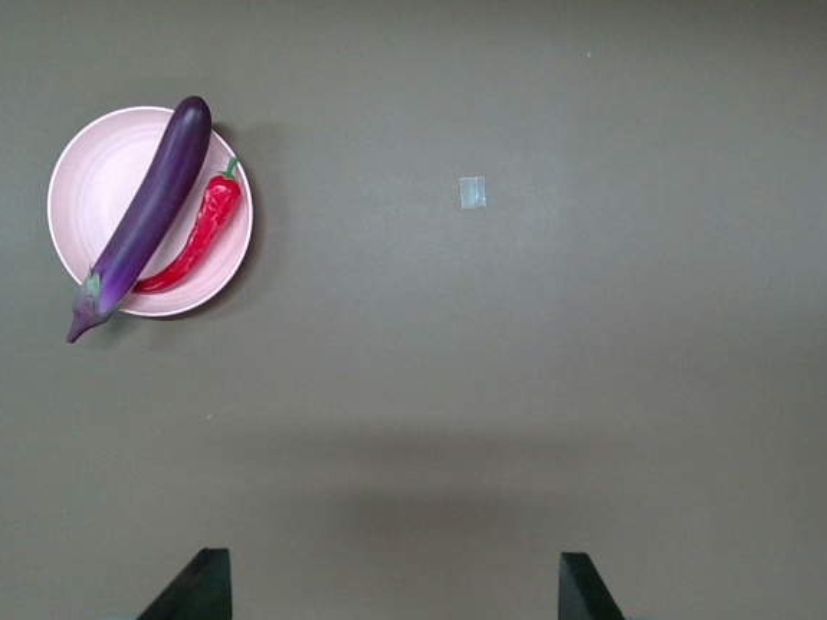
Query: Which gripper-frame move puts the fingers right at the small pale tag seen at column 472, row 192, in inches? Positive means right and up and forward.
Result: [1.9, 7.3, 15.8]
